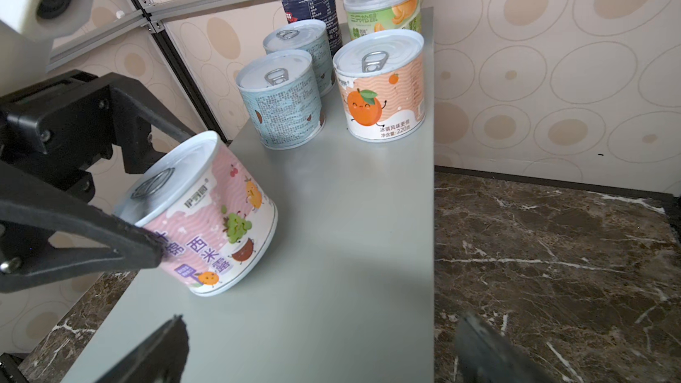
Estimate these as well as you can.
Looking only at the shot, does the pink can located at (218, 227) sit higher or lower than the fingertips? Higher
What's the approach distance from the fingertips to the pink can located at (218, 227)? Approximately 5.7 centimetres
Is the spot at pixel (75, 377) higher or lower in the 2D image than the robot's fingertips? Lower
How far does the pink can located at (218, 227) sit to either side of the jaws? Left by 5.4 centimetres
